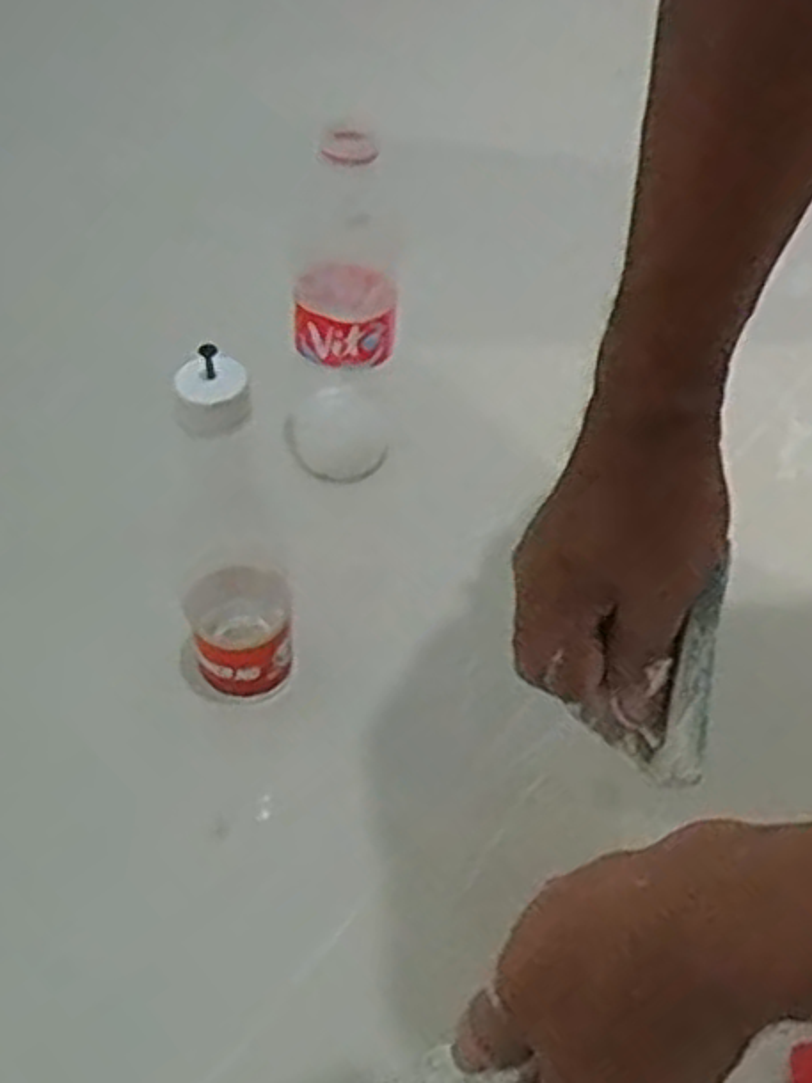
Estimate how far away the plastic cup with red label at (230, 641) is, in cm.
59.7
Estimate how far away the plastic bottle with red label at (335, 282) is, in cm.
66.9
